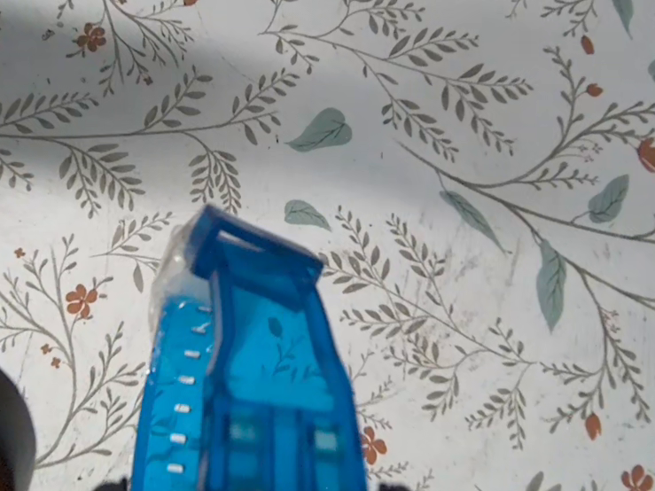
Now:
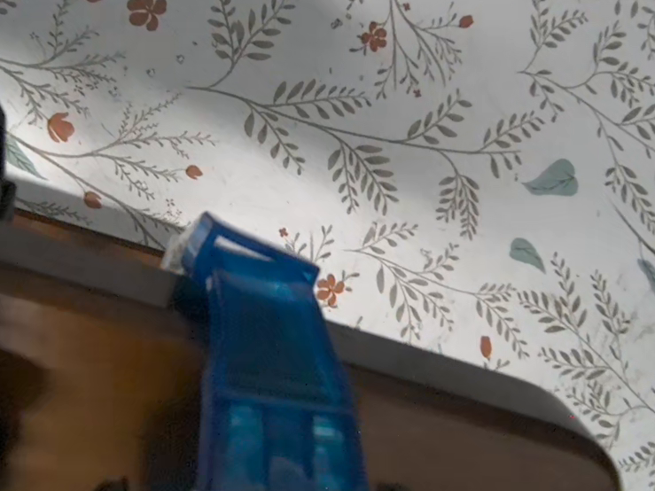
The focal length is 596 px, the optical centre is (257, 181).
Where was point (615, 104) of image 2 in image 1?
[378, 39]
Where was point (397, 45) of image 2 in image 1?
[118, 39]
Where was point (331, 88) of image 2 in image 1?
[52, 97]
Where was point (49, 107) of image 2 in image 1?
out of view
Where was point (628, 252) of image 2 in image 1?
[427, 186]
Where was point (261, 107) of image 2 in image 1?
out of view
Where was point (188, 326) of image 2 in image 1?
moved
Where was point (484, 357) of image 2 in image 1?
hidden
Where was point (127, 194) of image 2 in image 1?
out of view
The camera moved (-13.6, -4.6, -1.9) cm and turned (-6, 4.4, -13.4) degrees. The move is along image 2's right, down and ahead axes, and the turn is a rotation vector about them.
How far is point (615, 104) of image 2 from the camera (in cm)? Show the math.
Match in image 1: (378, 39)
Lens distortion: small, but non-square pixels can throw off triangulation
Depth ≈ 32.0 cm
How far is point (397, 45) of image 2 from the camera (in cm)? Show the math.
Match in image 1: (118, 39)
Lens distortion: small, but non-square pixels can throw off triangulation
Depth ≈ 29.0 cm
